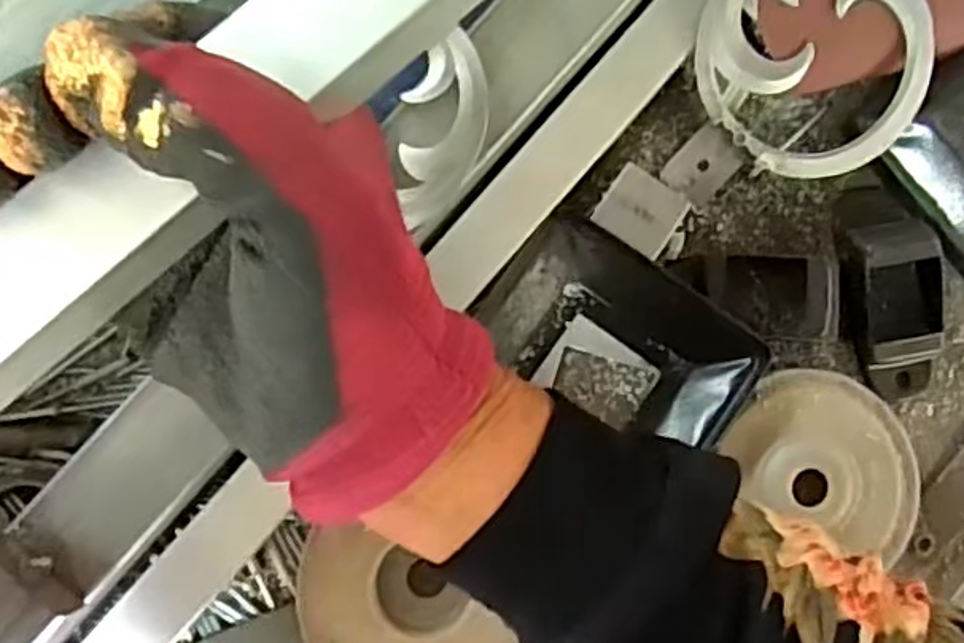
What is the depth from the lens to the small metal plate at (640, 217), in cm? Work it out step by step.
Opposite edges: (607, 189), (676, 234)
Physical size across the line of sight ≈ 3.4 cm
Size in pixels = √((676 − 607)² + (234 − 189)²) = 82 px
Focal length ≈ 900 px
Depth = focal length × physical size ÷ size in pixels = 900 × 3.4 ÷ 82 = 37.3 cm
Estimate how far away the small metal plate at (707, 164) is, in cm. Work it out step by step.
Opposite edges: (726, 132), (672, 190)
Physical size across the line of sight ≈ 3.5 cm
Size in pixels = √((726 − 672)² + (190 − 132)²) = 79 px
Depth = focal length × physical size ÷ size in pixels = 900 × 3.5 ÷ 79 = 39.9 cm
